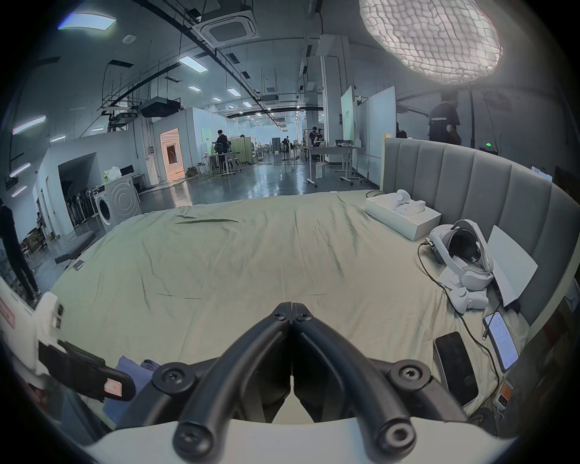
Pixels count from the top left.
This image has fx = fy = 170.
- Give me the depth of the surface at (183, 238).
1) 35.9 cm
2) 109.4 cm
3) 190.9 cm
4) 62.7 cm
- 4
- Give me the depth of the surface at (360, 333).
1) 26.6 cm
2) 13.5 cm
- 1
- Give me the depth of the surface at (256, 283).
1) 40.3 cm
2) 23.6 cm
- 1
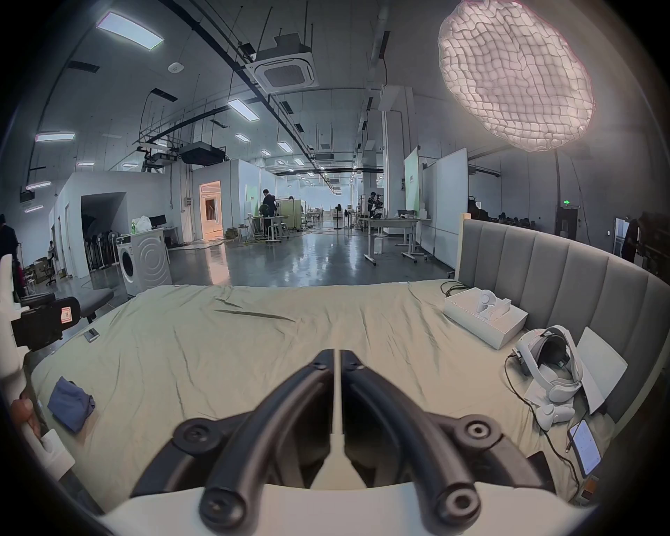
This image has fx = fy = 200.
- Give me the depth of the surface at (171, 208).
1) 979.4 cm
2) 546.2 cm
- 2
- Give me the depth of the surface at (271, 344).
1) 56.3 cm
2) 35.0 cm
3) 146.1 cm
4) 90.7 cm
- 1
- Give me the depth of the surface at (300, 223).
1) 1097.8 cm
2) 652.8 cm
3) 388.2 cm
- 2
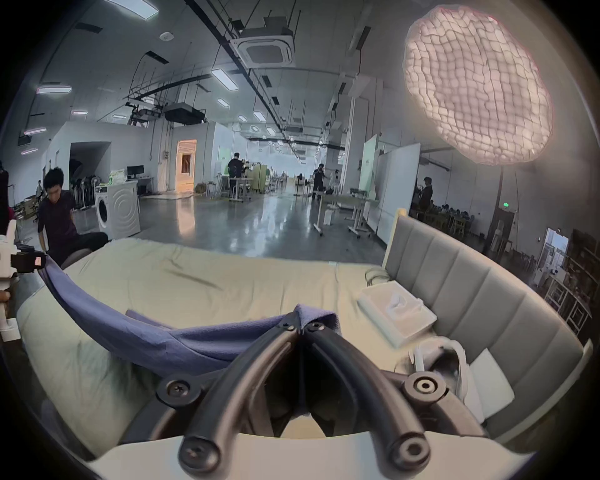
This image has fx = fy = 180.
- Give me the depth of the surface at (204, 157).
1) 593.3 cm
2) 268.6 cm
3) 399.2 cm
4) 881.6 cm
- 1
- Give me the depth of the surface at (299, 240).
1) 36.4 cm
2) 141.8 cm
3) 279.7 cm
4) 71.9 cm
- 3
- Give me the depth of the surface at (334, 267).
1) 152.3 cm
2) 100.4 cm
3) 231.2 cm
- 2
